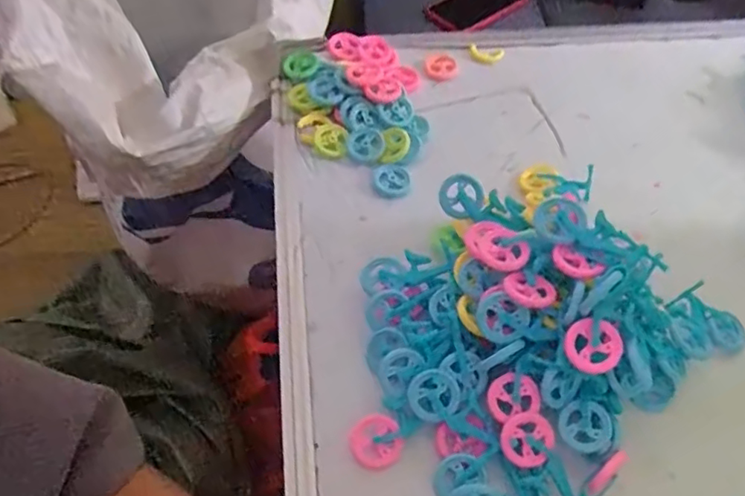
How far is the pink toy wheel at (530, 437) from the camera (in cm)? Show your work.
Endpoints: (527, 411), (527, 470)
Actual span ≈ 3.3 cm
Span in the image = 470 − 411 = 59 px
Focal length ≈ 590 px
Depth = focal length × actual span ÷ span in the image = 590 × 3.3 ÷ 59 = 33.0 cm
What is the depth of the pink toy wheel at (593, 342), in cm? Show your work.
Endpoints: (563, 346), (624, 346)
Actual span ≈ 3.2 cm
Span in the image = 624 − 563 = 61 px
Depth = focal length × actual span ÷ span in the image = 590 × 3.2 ÷ 61 = 31.0 cm
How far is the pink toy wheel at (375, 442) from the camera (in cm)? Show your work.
Endpoints: (375, 413), (375, 471)
Actual span ≈ 3.3 cm
Span in the image = 471 − 413 = 58 px
Depth = focal length × actual span ÷ span in the image = 590 × 3.3 ÷ 58 = 33.6 cm
